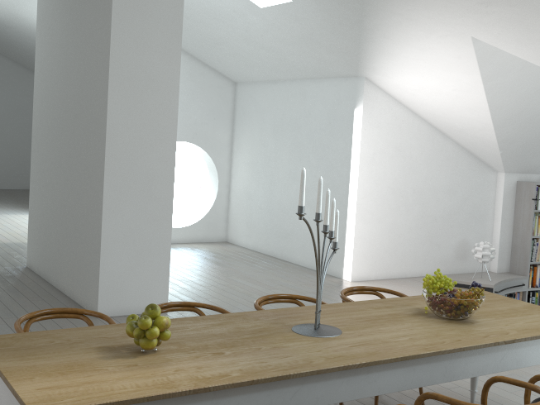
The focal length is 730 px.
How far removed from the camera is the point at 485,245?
990 centimetres

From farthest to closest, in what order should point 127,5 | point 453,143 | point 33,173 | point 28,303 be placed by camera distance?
point 453,143 > point 33,173 > point 28,303 > point 127,5

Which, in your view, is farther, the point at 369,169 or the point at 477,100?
the point at 369,169

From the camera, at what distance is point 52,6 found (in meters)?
8.37

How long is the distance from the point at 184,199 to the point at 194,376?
16196 millimetres

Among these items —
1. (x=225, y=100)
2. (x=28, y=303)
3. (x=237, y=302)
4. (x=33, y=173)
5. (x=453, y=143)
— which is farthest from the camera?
(x=225, y=100)

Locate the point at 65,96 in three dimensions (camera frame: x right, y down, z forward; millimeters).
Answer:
(-2172, -1134, 7902)

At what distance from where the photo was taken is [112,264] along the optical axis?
6.99 m

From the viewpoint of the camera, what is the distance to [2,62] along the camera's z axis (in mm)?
18631

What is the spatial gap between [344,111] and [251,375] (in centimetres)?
676

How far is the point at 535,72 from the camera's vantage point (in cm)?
784

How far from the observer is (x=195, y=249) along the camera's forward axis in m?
11.3

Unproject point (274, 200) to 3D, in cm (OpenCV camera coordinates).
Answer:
(8, -3, 1094)

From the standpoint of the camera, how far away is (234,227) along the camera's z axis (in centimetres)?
1199

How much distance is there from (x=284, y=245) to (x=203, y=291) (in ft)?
8.43

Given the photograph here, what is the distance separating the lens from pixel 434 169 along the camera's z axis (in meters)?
9.93

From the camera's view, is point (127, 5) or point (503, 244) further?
point (503, 244)

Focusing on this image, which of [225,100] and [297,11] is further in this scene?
[225,100]

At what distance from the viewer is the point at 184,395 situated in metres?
2.88

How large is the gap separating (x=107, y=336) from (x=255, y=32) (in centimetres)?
642

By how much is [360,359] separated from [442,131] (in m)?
6.99

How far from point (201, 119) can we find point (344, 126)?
3.05 meters

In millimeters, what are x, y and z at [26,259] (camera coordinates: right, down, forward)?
(-2985, 694, 9206)
